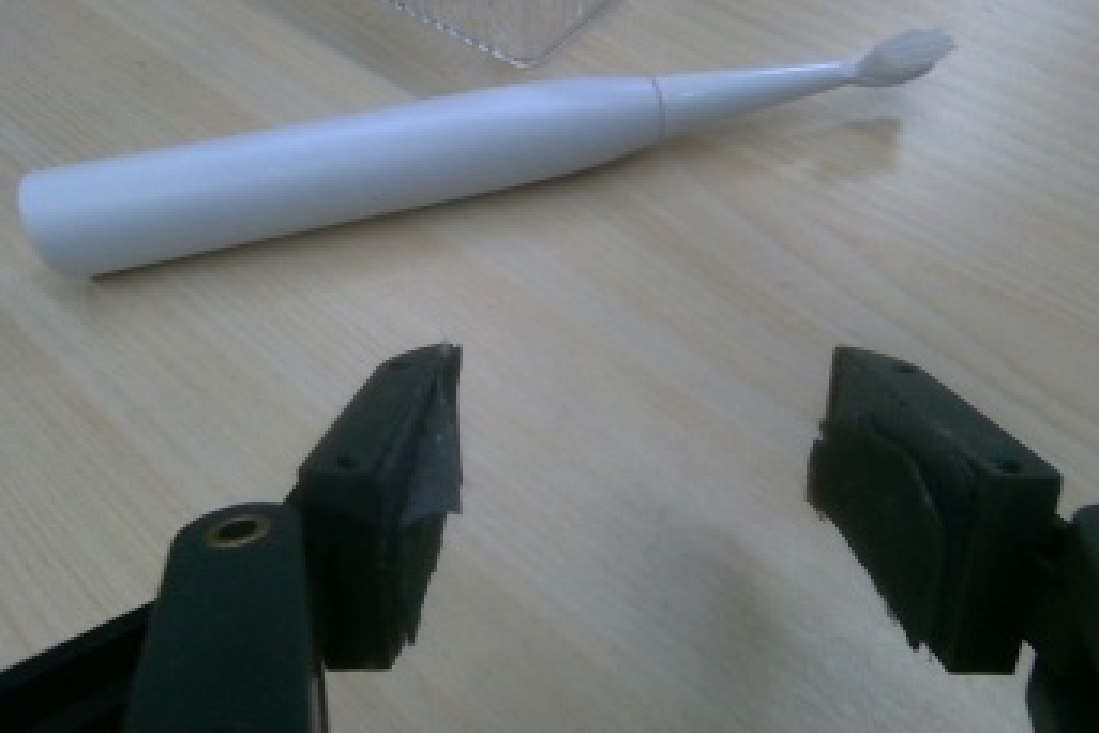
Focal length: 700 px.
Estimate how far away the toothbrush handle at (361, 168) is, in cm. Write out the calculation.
Actual size ≈ 15.0 cm
Opposite edges: (27, 230), (659, 113)
Apparent size = √((659 - 27)² + (230 - 113)²) = 643 px
Distance from the camera = focal length × actual size / apparent size = 700 × 15.0 / 643 = 16.3 cm
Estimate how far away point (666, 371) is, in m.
0.157
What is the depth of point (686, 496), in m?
0.142
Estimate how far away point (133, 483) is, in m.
0.146
